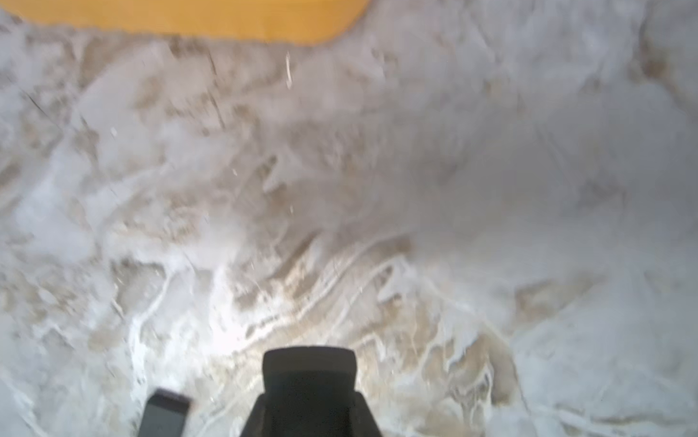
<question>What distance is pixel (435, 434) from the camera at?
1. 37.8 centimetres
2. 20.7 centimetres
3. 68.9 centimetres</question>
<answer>2.</answer>
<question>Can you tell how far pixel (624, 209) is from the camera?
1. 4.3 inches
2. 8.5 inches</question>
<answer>2.</answer>
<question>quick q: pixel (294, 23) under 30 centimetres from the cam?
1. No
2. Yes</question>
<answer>2.</answer>
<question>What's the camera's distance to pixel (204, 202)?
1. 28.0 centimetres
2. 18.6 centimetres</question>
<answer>2.</answer>
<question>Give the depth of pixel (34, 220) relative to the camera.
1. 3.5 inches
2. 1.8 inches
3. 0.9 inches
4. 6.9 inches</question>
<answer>4.</answer>
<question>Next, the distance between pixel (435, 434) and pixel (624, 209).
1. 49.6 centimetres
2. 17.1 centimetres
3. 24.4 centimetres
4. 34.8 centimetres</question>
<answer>2.</answer>
